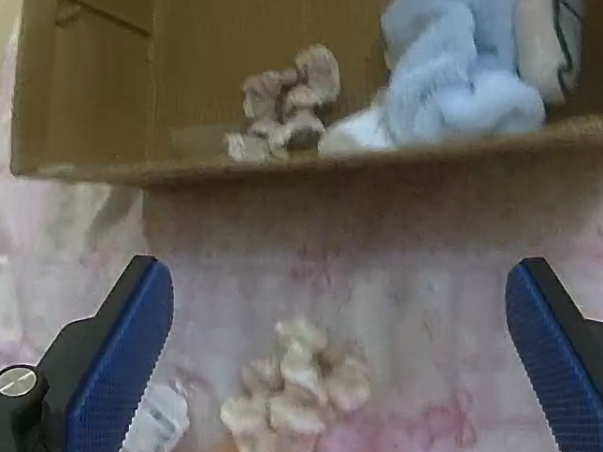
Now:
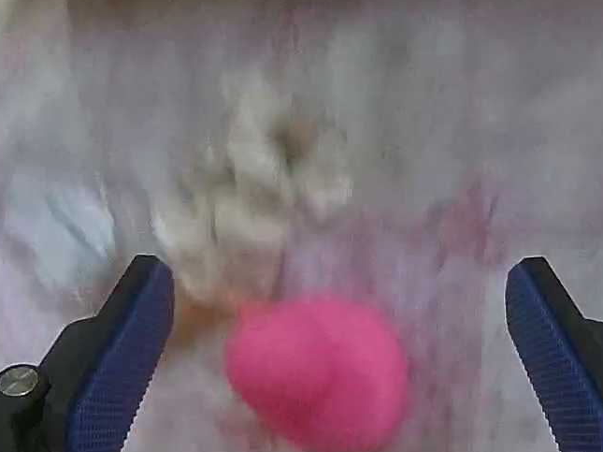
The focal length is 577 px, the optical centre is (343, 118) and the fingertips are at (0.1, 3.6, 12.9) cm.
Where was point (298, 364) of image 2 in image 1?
out of view
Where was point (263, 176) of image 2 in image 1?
[305, 383]
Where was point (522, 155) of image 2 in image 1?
[491, 371]
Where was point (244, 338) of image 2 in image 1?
out of view
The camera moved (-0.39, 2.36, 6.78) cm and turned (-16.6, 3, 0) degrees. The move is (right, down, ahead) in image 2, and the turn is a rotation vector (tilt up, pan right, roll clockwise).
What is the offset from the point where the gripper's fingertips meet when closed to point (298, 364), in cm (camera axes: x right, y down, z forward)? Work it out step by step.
Same point in image 1: out of view, so can't triangulate
Depth by eye ≈ 13.0 cm
Right of the camera ≈ -1.1 cm
Down from the camera ≈ 5.9 cm
From the fingertips = (right, down, depth) − fingertips = (-1.1, 5.9, 13.0) − (0.1, 3.6, 12.9) = (-1.2, 2.3, 0.1) cm
Would the fingertips close on that exact spot? no
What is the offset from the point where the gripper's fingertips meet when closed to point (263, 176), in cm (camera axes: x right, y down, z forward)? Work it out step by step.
Same point in image 1: (305, 383)
Lens distortion: too large to triangulate
Depth by eye ≈ 14.8 cm
Right of the camera = (x − centre x) × depth / focal length = (263 − 343) × 14.8 / 577 = -2.1 cm
Down from the camera = (y − centre y) × depth / focal length = (176 − 118) × 14.8 / 577 = 1.5 cm
From the fingertips = (right, down, depth) − fingertips = (-2.1, 1.5, 14.8) − (0.1, 3.6, 12.9) = (-2.2, -2.1, 1.9) cm
Would the fingertips close on that exact spot? no
